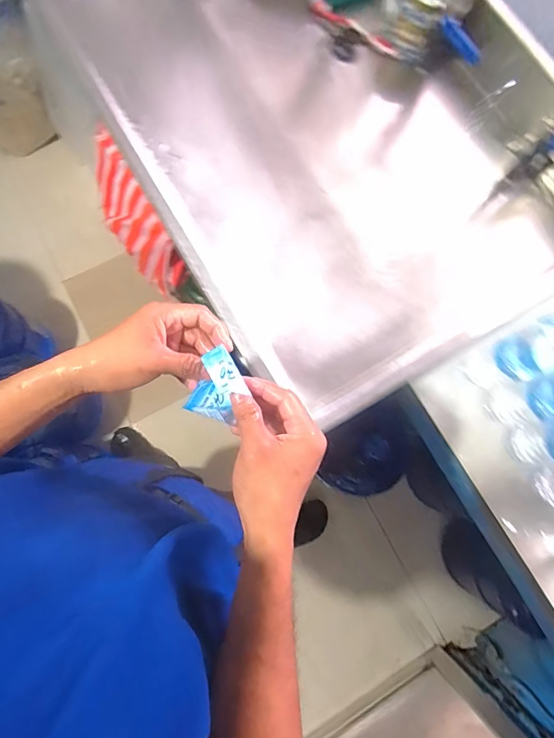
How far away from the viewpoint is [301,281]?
2.257 ft

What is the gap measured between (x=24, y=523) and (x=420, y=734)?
5.240ft

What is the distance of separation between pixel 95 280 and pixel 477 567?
162.1cm

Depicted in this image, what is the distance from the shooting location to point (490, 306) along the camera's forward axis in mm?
695

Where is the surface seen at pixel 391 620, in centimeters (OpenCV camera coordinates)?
(38.7, 85.4, 148.6)

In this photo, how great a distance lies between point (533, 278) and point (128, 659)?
0.750 m

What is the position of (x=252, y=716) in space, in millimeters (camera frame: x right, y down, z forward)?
(-18, 250, 310)

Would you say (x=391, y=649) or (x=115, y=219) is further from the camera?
(x=391, y=649)

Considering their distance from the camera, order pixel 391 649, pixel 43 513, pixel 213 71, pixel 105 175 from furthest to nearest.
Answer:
pixel 391 649 → pixel 105 175 → pixel 213 71 → pixel 43 513

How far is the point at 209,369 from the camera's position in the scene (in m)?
0.365

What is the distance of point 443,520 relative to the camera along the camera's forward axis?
1.440 metres

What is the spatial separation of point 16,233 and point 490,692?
224.5cm

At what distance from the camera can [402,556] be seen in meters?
1.493

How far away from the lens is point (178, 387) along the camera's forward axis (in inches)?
57.18

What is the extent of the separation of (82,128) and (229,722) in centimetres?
170.5

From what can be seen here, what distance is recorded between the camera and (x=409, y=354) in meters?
0.657

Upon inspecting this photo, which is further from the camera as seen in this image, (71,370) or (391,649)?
(391,649)

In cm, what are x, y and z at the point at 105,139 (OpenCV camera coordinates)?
(-41.6, -55.7, 97.8)

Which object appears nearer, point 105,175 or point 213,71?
point 213,71

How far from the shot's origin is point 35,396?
0.359 metres

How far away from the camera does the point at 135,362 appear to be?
0.359 m

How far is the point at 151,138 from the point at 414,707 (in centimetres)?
173.0

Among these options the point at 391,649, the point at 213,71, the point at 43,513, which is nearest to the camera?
the point at 43,513
